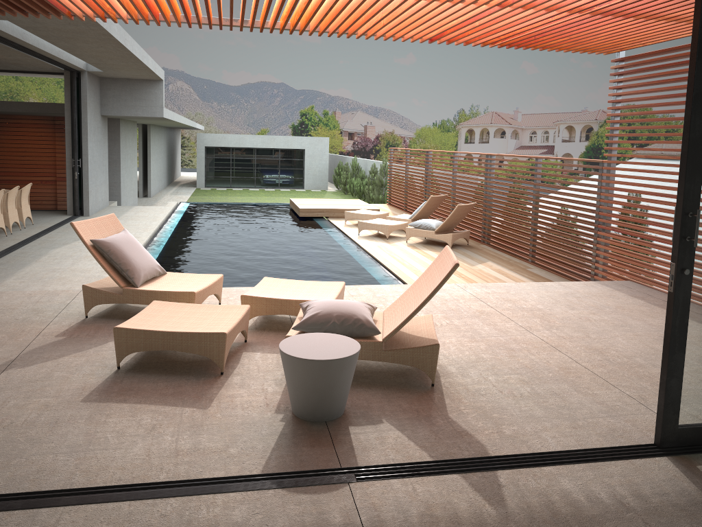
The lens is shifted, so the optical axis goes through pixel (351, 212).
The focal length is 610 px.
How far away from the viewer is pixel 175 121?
61.7 feet

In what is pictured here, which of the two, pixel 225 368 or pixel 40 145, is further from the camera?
pixel 40 145

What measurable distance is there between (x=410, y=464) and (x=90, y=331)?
3066 mm

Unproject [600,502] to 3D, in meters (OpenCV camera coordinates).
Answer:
(1.11, 1.29, 2.69)

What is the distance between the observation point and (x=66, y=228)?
12.1 m

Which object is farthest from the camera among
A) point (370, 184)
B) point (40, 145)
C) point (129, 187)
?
point (370, 184)

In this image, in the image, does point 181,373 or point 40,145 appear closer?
point 181,373

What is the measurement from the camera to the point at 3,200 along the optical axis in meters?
10.9

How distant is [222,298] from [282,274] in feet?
8.50

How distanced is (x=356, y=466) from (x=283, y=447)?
0.43 meters

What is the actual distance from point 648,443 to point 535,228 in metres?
6.76

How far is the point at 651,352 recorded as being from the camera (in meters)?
4.78

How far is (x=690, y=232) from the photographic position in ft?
10.1

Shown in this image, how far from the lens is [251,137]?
31.2 meters

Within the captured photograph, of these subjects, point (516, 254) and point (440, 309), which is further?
point (516, 254)

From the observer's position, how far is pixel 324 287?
5.40m

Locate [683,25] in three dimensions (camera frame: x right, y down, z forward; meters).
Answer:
(3.19, -1.79, 5.81)

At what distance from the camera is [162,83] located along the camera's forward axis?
49.9ft

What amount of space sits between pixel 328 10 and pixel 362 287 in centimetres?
289

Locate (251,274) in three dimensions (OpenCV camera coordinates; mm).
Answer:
(-1391, 863, 8508)

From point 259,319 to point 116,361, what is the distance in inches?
57.7

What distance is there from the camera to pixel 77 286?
7486 mm

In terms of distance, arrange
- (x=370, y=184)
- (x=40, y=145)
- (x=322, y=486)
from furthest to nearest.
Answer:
(x=370, y=184), (x=40, y=145), (x=322, y=486)
